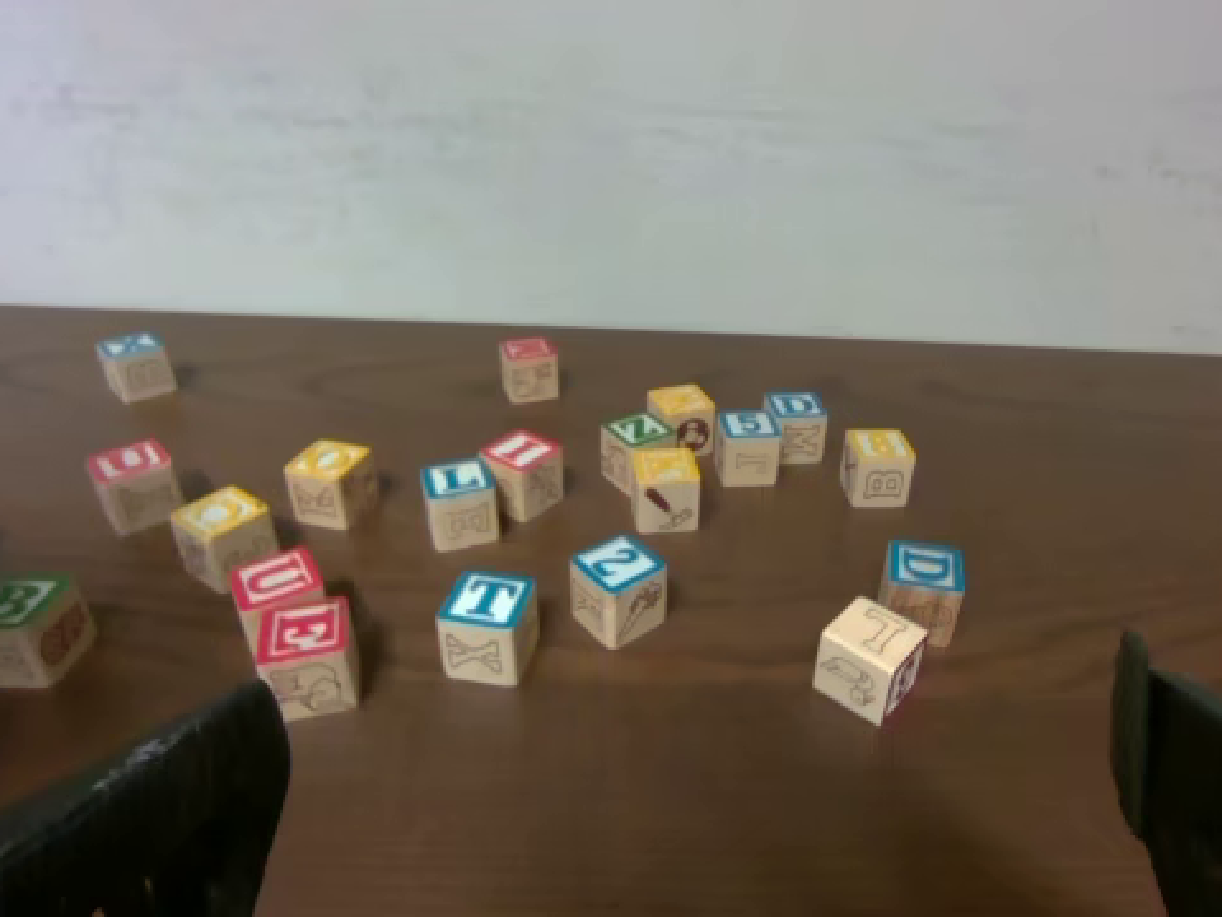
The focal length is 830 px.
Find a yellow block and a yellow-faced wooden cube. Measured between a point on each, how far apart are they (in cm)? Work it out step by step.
Yellow block: pixel (663, 467), depth ≈ 40.1 cm
Yellow-faced wooden cube: pixel (222, 523), depth ≈ 34.7 cm
Gap in the image plane ≈ 18.5 cm
Depth gap = 40.1 - 34.7 = 5.4 cm
Distance = √(gap in the image plane² + depth gap²) = √(18.5² + 5.4²) = 19.3 cm
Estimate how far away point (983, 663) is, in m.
0.343
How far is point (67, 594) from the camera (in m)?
0.311
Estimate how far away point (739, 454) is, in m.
0.436
